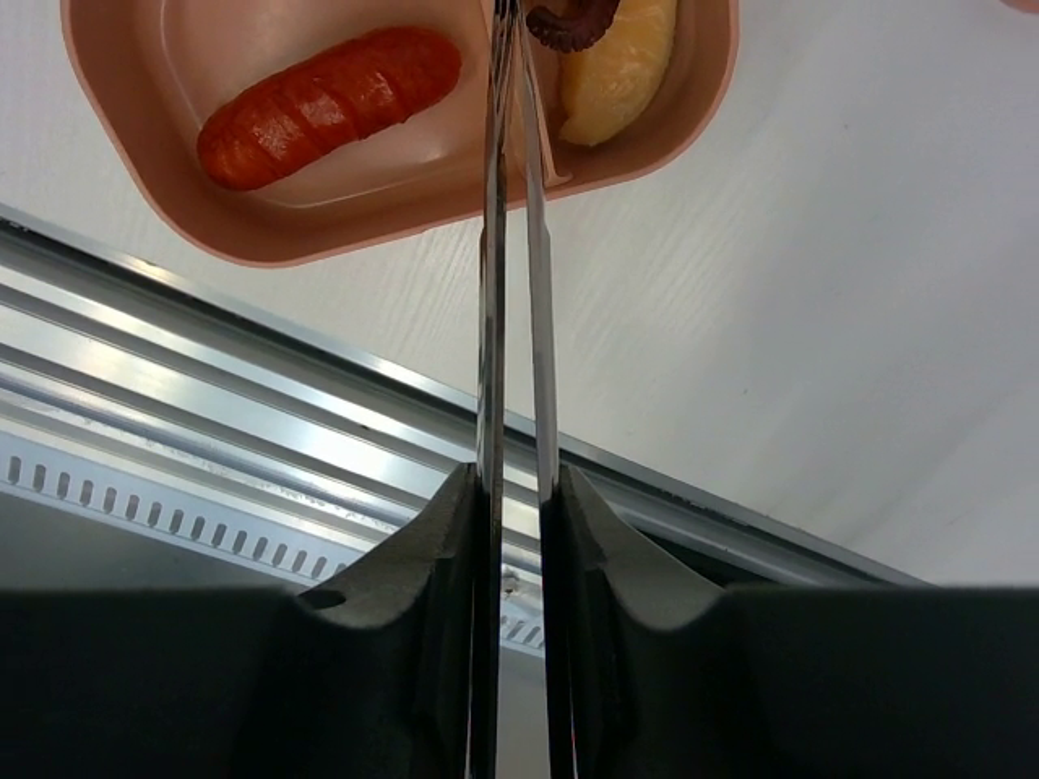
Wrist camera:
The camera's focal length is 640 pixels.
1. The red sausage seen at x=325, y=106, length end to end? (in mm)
It comes to about 92 mm.
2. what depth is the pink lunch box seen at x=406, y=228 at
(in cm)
20.8 cm, roughly.
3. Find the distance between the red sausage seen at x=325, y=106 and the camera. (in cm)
Depth: 19.3 cm.
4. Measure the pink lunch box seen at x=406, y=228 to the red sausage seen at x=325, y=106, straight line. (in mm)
approx 43 mm
